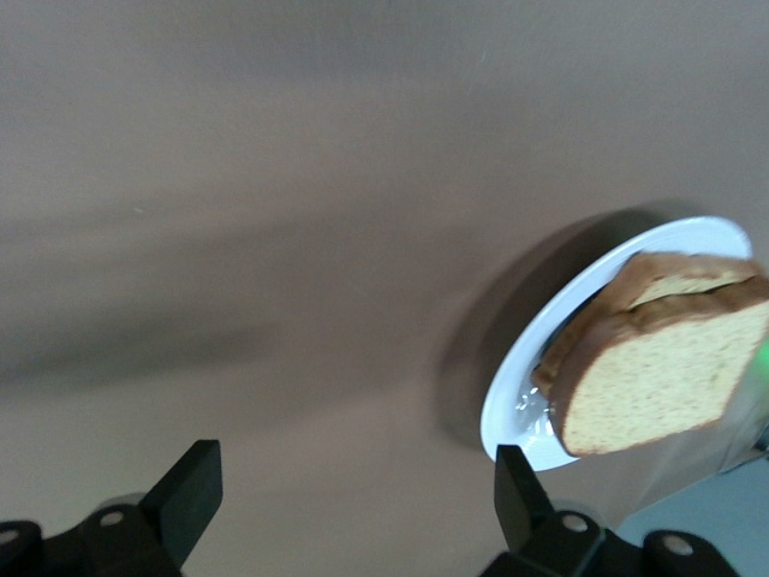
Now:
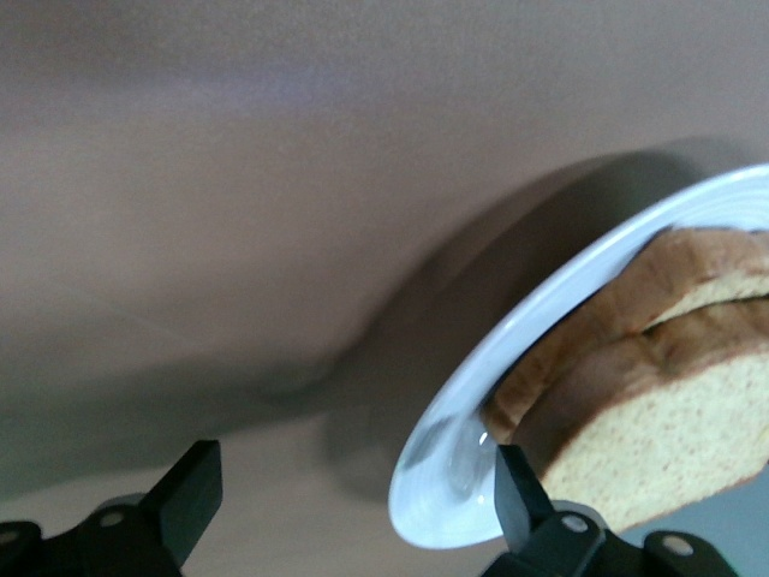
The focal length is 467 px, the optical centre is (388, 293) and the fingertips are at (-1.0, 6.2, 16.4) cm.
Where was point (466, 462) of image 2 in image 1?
[523, 406]
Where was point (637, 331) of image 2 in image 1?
[624, 309]
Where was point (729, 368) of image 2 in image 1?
[677, 328]
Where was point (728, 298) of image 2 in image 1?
[679, 293]
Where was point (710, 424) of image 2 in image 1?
[673, 367]
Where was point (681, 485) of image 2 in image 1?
[663, 414]
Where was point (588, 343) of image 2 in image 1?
[597, 318]
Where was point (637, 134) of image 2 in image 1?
[624, 200]
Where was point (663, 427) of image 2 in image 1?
[643, 365]
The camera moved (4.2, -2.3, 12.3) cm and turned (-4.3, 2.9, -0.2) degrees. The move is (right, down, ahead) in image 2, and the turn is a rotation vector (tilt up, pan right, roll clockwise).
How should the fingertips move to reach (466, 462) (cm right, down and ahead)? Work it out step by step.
Match in image 1: (523, 406)
Lens distortion: small
Corrected for the turn = (523, 406) rotated by (4.3, -2.9, 0.2) degrees = (496, 369)
Shift in y = 369 - 462 = -93 px
Pixels from centre = 369 - 293 = 76 px
Depth = (focal length * move down - pixels from centre * move ahead) / shift = (467 * (-2.3) - 76 * 12.3) / (-93) = (-1074.1 - 934.8) / (-93) = -2008.9 / (-93) = 21.6 cm
Right of the camera = (x - centre x) * depth / focal length = (466 - 388) * 21.6 / 467 = 3.6 cm
Down from the camera = (y - centre y) * depth / focal length = (462 - 293) * 21.6 / 467 = 7.8 cm
From the fingertips = (right, down, depth) - fingertips = (3.6, 7.8, 21.6) - (-1.0, 6.2, 16.4) = (4.6, 1.6, 5.2) cm
Between the fingers? no
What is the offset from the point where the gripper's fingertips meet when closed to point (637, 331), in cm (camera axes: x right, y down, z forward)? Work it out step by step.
Match in image 1: (624, 309)
Lens distortion: small
Corrected for the turn = (624, 309) rotated by (4.3, -2.9, 0.2) degrees = (595, 275)
Shift in y = 275 - 331 = -56 px
Pixels from centre = 275 - 293 = -18 px
Depth = (focal length * move down - pixels from centre * move ahead) / shift = (467 * (-2.3) - (-18) * 12.3) / (-56) = (-1074.1 - (-221.4)) / (-56) = -852.7 / (-56) = 15.2 cm
Right of the camera = (x - centre x) * depth / focal length = (637 - 388) * 15.2 / 467 = 8.1 cm
Down from the camera = (y - centre y) * depth / focal length = (331 - 293) * 15.2 / 467 = 1.2 cm
From the fingertips = (right, down, depth) - fingertips = (8.1, 1.2, 15.2) - (-1.0, 6.2, 16.4) = (9.1, -5.0, -1.2) cm
Between the fingers? no
